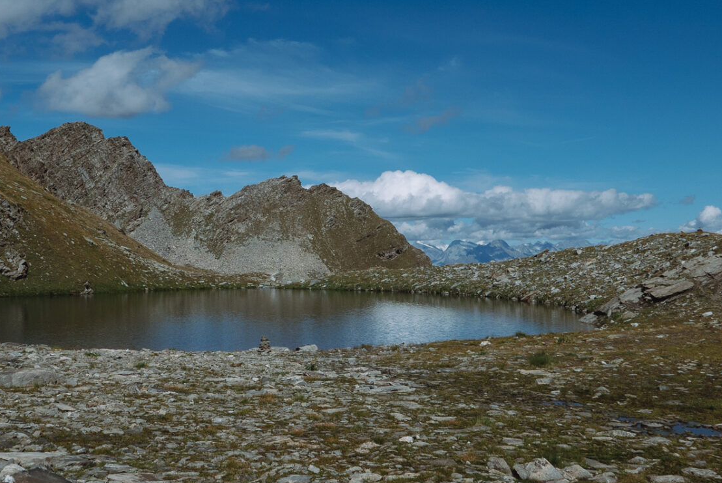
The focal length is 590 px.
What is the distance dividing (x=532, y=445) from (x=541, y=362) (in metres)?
14.4

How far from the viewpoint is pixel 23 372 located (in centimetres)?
2083

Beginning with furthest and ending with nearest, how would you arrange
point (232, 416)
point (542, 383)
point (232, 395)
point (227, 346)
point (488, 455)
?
point (227, 346) > point (542, 383) > point (232, 395) > point (232, 416) > point (488, 455)

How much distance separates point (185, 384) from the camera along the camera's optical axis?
22748 millimetres

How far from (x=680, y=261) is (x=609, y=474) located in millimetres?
81831

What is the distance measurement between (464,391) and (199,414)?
10.4 metres

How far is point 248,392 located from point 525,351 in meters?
17.8

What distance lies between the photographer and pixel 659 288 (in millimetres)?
64866

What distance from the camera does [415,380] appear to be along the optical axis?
26162 millimetres

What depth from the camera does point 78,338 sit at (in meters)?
55.9

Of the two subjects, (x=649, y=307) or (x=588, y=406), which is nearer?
(x=588, y=406)

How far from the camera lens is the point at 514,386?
24.7m

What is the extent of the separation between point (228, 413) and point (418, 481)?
759 cm

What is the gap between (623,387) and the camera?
79.3 feet

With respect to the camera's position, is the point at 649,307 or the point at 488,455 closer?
the point at 488,455

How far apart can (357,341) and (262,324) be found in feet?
66.1

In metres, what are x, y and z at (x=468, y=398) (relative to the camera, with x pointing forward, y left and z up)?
(22.03, -3.52, -5.44)

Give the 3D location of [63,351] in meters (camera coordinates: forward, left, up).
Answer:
(31.96, 17.06, -6.30)

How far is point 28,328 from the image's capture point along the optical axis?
203ft

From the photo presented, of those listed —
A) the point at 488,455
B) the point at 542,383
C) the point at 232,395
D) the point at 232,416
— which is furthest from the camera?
the point at 542,383

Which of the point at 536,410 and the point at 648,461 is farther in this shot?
the point at 536,410

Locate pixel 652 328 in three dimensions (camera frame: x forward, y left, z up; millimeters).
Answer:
(43483, -18639, -5582)

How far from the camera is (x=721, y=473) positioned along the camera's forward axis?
13926mm
